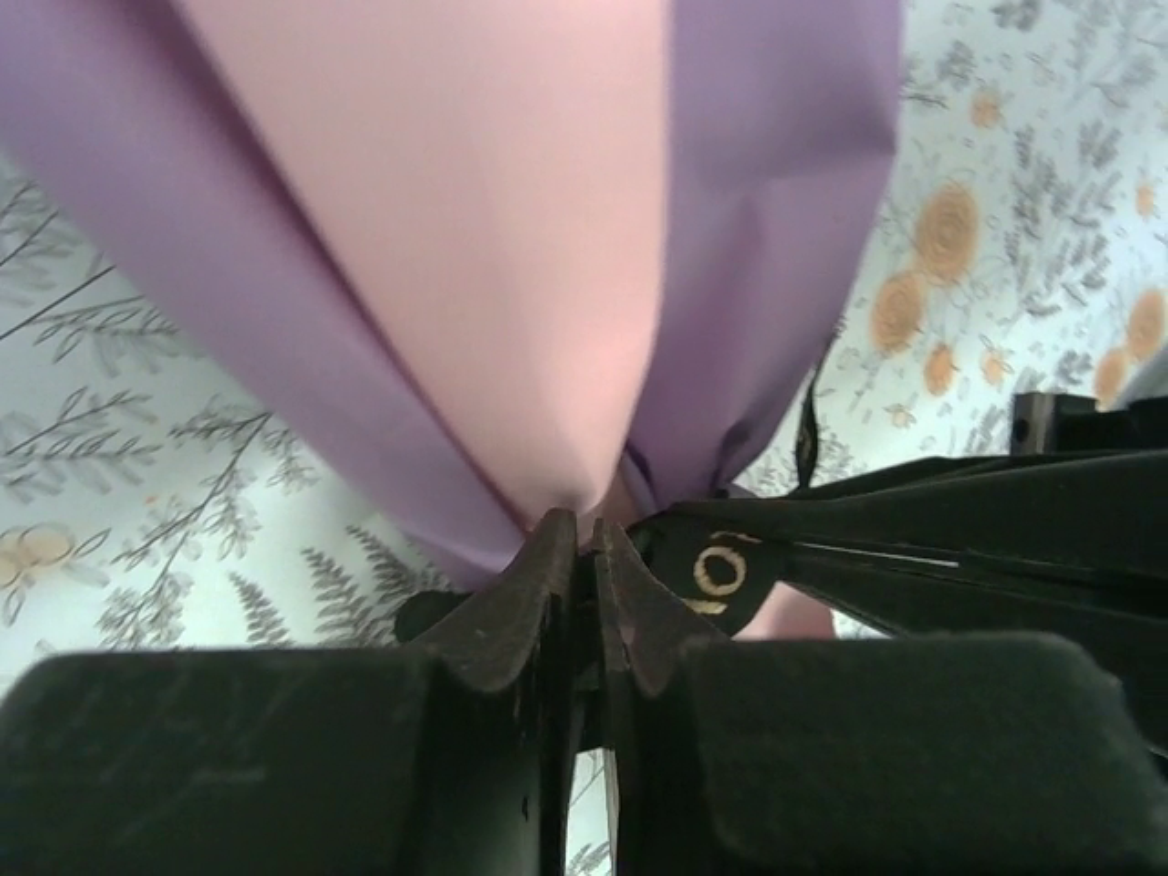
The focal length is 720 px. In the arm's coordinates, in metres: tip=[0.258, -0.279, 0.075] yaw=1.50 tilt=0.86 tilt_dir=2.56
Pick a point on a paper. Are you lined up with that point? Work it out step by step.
Paper: at (457, 219)
Spot straight below the gripper: (564, 520)
Gap right in the picture ≈ -0.021 m
Gap up in the picture ≈ 0.063 m
Picture right, in the arm's axes = (cos(yaw), sin(yaw)) = (cos(1.50), sin(1.50)) = (0.071, 0.997)
Picture up, in the arm's axes = (-sin(yaw), cos(yaw)) = (-0.997, 0.071)
Move = gap right × picture right + gap up × picture up = -0.021 × (0.071, 0.997) + 0.063 × (-0.997, 0.071) = (-0.064, -0.016) m
New position = tip + move = (0.258, -0.279) + (-0.064, -0.016) = (0.194, -0.295) m
Distance to move = √((-0.064)² + (-0.016)²) = 0.066 m
Lined up (within 0.02 m)? 0.066 ≥ 0.02, so no
